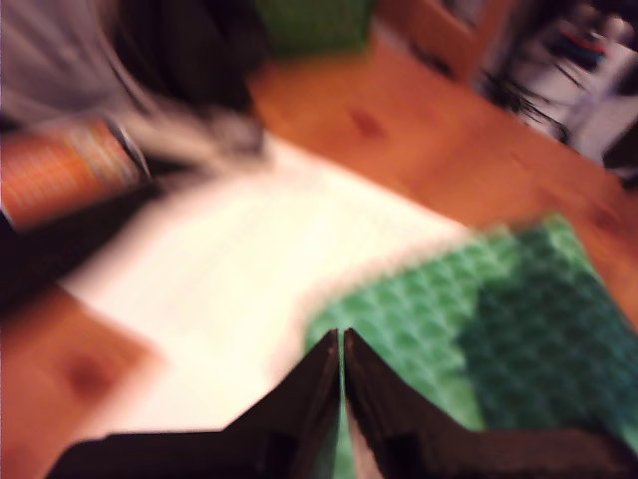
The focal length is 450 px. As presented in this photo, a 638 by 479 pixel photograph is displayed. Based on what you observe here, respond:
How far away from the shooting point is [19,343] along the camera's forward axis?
266 millimetres

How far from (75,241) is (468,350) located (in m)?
0.266

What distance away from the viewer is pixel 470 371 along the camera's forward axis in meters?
0.256

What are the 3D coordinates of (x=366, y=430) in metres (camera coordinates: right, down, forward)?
(0.008, 0.038, 0.093)

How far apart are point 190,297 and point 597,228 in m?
0.356

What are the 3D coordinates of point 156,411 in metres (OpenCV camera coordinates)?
(-0.094, 0.093, 0.252)

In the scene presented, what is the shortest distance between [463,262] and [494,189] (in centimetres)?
16.4

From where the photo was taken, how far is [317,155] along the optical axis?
42.7 cm

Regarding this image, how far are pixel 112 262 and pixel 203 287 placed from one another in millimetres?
64

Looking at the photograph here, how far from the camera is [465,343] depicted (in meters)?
0.267

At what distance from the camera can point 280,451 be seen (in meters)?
0.062

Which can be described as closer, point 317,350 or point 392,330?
point 317,350

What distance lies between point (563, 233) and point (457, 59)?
37.5cm

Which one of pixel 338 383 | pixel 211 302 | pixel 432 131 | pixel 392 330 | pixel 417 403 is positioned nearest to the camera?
pixel 417 403

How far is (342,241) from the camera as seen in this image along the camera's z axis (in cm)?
35.6

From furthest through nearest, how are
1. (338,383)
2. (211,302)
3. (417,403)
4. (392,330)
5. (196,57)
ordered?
(196,57)
(211,302)
(392,330)
(338,383)
(417,403)

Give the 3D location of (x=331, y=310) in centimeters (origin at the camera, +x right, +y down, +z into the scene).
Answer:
(0.3, 3.8, 26.1)

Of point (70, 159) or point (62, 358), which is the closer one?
point (62, 358)

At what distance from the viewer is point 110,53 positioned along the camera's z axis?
0.336 meters

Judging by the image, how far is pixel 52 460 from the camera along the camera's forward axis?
0.751 ft

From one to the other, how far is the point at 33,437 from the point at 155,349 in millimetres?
73

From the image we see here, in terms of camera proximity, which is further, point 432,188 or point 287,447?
point 432,188

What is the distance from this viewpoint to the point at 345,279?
0.331 metres
